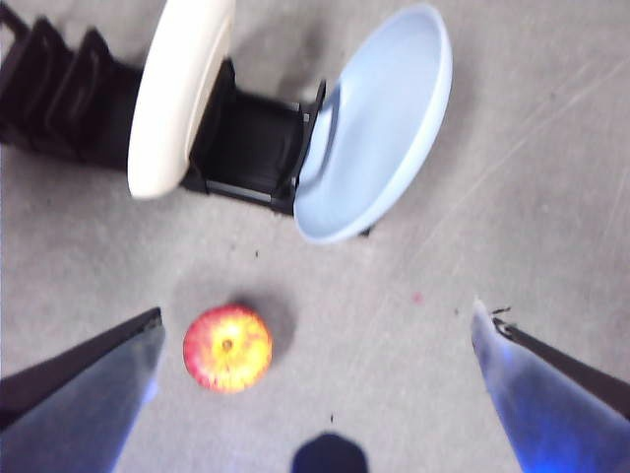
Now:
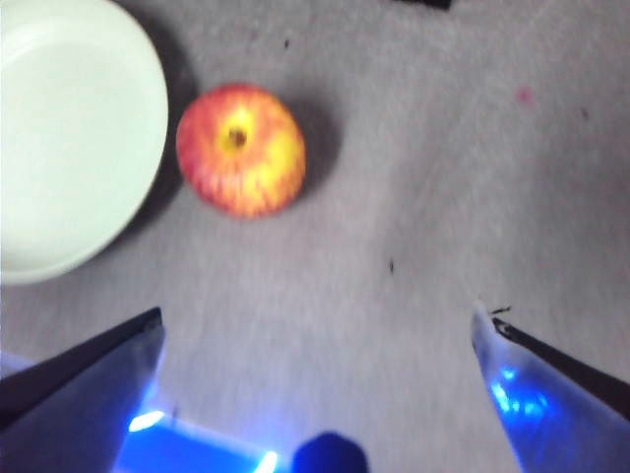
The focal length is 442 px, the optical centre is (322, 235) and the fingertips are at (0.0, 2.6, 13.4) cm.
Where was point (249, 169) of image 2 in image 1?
[236, 370]
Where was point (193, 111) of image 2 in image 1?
[196, 328]
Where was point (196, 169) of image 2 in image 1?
[198, 370]
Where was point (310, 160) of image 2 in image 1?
[274, 340]
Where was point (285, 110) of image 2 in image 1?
[260, 325]
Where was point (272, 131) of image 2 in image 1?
[252, 342]
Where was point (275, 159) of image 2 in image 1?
[253, 360]
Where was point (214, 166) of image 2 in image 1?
[211, 367]
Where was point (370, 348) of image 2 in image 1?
out of view
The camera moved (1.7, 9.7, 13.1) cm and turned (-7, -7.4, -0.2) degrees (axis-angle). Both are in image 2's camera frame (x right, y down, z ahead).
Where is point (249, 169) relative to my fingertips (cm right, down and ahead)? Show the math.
Match in image 1: (236, 370)
Lens distortion: small
Corrected for the turn = (236, 370) rotated by (7, 7.4, 0.2) degrees = (295, 311)
Parallax in y = 311 - 169 = 142 px
Pixels from centre = 311 - 235 = 76 px
Depth = (focal length * move down - pixels from centre * move ahead) / parallax = (442 * 9.7 - 76 * 13.1) / 142 = (4287.4 - 995.6) / 142 = 3291.8 / 142 = 23.2 cm
Right of the camera = (x - centre x) * depth / focal length = (249 - 322) * 23.2 / 442 = -3.8 cm
Down from the camera = (y - centre y) * depth / focal length = (169 - 235) * 23.2 / 442 = -3.5 cm
From the fingertips = (right, down, depth) - fingertips = (-3.8, -3.5, 23.2) - (0.0, 2.6, 13.4) = (-3.8, -6.1, 9.8) cm
Is that point where the fingertips would close? no
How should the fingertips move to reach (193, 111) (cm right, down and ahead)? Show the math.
Match in image 1: (196, 328)
Lens distortion: small
Corrected for the turn = (196, 328) rotated by (7, 7.4, 0.2) degrees = (257, 271)
Parallax in y = 271 - 111 = 160 px
Pixels from centre = 271 - 235 = 36 px
Depth = (focal length * move down - pixels from centre * move ahead) / parallax = (442 * 9.7 - 36 * 13.1) / 160 = (4287.4 - 471.6) / 160 = 3815.8 / 160 = 23.8 cm
Right of the camera = (x - centre x) * depth / focal length = (193 - 322) * 23.8 / 442 = -6.9 cm
Down from the camera = (y - centre y) * depth / focal length = (111 - 235) * 23.8 / 442 = -6.7 cm
From the fingertips = (right, down, depth) - fingertips = (-6.9, -6.7, 23.8) - (0.0, 2.6, 13.4) = (-6.9, -9.3, 10.4) cm
Is that point where the fingertips would close? no
